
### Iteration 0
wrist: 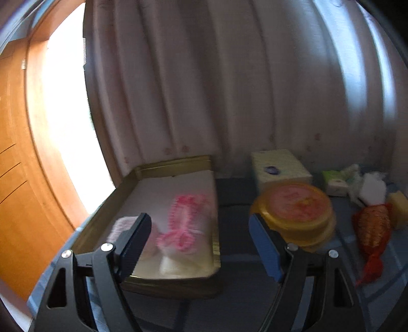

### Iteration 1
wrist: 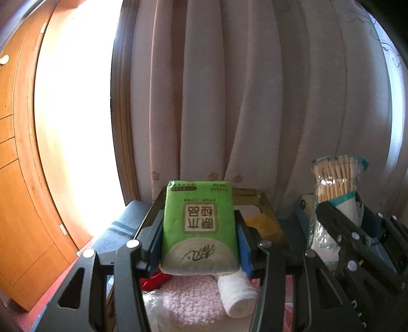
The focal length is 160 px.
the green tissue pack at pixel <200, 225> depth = 90 mm
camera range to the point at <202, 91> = 199 mm
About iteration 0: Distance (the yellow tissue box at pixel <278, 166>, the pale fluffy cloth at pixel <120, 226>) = 266 mm
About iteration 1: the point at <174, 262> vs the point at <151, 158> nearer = the point at <174, 262>
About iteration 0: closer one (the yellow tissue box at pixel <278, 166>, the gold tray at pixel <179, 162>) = the yellow tissue box
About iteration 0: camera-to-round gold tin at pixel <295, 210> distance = 149 mm
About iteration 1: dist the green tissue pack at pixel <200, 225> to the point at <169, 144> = 181 mm
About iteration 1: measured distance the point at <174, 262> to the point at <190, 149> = 195 mm
